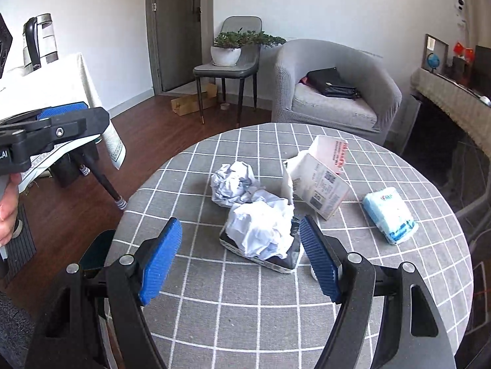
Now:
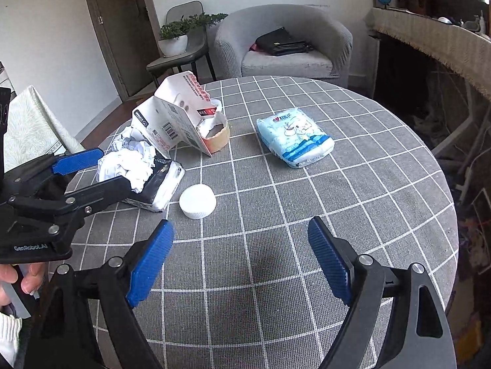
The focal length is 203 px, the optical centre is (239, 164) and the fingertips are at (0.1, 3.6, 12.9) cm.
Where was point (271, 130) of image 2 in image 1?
[381, 208]
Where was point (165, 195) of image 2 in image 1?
[298, 259]
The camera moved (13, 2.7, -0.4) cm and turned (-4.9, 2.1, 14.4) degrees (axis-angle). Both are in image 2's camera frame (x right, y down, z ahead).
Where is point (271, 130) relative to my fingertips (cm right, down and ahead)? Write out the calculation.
In image 1: (381, 208)
Lens distortion: too large to triangulate
Depth ~ 20.0 cm
Right of the camera = (x - centre x) * depth / focal length = (271 - 239) * 20.0 / 203 = 3.2 cm
Down from the camera = (y - centre y) * depth / focal length = (130 - 164) * 20.0 / 203 = -3.3 cm
From the fingertips = (right, down, depth) - fingertips = (3.2, -3.3, 20.0) - (0.1, 3.6, 12.9) = (3.1, -6.9, 7.1) cm
Between the fingers? no
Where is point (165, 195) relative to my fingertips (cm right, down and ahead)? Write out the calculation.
In image 1: (298, 259)
Lens distortion: too large to triangulate
Depth ~ 17.2 cm
Right of the camera ~ -6.6 cm
Down from the camera ~ 2.8 cm
From the fingertips = (right, down, depth) - fingertips = (-6.6, 2.8, 17.2) - (0.1, 3.6, 12.9) = (-6.7, -0.8, 4.3) cm
Between the fingers? no
